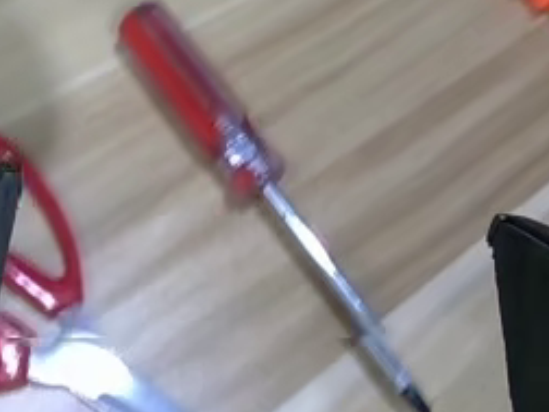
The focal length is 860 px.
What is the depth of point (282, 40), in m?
0.354
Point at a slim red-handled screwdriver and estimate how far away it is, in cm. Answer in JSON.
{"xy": [164, 57], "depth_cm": 32.2}
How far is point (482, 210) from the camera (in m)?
0.325
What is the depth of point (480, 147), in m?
0.339
